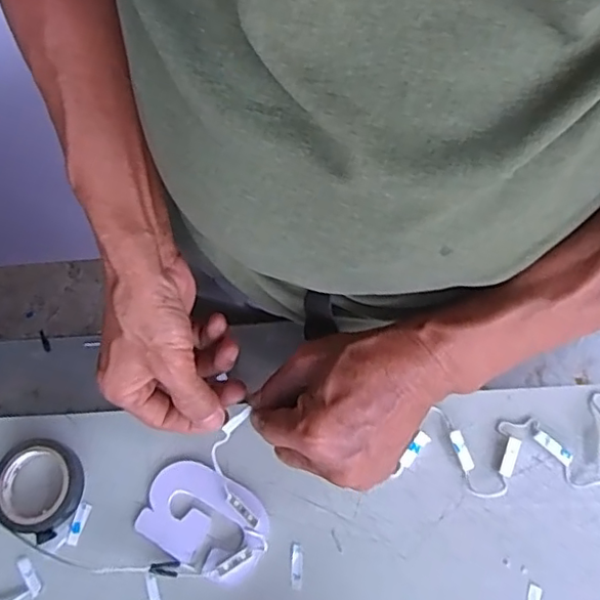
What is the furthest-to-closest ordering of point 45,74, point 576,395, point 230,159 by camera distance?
point 576,395, point 45,74, point 230,159

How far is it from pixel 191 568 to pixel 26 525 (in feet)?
0.37

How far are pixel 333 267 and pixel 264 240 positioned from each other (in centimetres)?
3.8

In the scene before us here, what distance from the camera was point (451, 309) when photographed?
1.151 ft

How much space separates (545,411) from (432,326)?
152mm

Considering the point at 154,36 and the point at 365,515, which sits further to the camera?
the point at 365,515

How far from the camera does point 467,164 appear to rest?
9.65 inches

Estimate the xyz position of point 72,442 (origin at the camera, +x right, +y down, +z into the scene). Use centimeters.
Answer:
(-16.7, 10.2, 43.6)

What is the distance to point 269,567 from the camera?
1.351 ft

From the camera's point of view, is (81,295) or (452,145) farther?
(81,295)

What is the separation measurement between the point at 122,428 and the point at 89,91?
24.2 cm

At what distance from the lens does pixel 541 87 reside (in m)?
0.25

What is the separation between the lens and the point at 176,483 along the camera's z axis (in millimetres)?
425

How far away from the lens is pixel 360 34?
0.751ft

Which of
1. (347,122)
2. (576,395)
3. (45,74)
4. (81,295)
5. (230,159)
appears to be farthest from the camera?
(81,295)

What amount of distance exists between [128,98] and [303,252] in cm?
15.5

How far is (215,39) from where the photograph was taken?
0.25 meters

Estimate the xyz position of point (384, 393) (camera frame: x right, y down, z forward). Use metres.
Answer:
(0.046, 0.051, 0.348)

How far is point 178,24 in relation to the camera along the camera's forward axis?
246 mm

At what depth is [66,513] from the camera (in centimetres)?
41.8

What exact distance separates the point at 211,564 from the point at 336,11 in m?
0.35

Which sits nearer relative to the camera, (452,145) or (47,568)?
(452,145)

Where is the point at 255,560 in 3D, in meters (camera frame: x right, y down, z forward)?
(-0.031, 0.165, 0.407)
